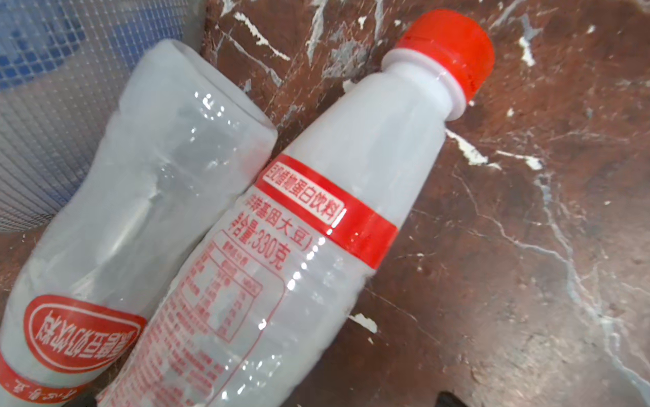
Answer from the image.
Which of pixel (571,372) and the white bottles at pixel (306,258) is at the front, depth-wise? It's the white bottles at pixel (306,258).
